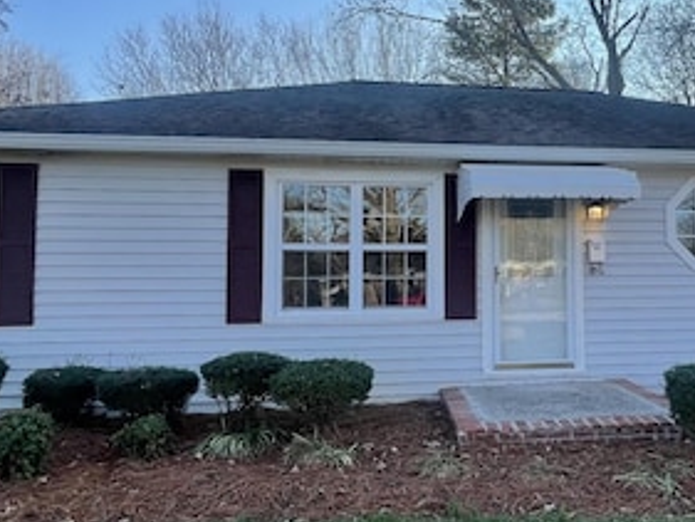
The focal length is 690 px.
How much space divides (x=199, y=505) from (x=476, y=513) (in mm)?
1769

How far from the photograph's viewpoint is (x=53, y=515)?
4.70 meters

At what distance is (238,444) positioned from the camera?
5830 millimetres

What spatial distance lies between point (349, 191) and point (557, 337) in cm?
293

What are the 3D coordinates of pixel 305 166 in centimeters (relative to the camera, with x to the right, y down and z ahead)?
(-37, -103, 778)

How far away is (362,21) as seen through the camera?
2238cm

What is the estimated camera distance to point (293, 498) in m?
4.72

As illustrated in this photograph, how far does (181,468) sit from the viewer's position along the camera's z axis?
5499 millimetres

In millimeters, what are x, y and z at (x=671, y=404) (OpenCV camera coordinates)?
(2562, 1139, 5024)

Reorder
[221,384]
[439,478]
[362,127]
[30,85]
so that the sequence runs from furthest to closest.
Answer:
[30,85] → [362,127] → [221,384] → [439,478]

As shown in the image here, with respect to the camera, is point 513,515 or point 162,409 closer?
point 513,515

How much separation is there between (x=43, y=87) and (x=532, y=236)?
67.9 feet

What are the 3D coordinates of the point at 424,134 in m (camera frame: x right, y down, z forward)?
(0.93, -1.44, 7.81)

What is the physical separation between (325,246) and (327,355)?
1.19 m

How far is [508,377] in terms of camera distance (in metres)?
7.65

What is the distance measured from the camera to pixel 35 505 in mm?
4869

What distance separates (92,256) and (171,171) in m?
1.17

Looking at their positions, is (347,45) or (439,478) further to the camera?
(347,45)

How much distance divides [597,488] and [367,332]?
12.1 feet

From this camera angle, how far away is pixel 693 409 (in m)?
4.84

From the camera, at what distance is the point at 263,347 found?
25.5 feet

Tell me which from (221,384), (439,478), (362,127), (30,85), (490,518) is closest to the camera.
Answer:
(490,518)
